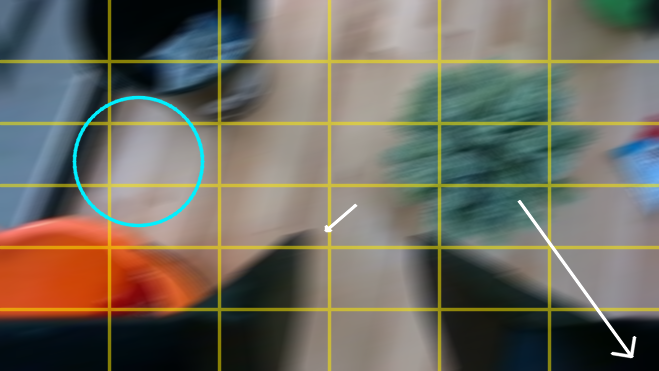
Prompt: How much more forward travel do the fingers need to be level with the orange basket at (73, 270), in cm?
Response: That'd be 13.1 cm.

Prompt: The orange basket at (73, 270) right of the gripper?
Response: No.

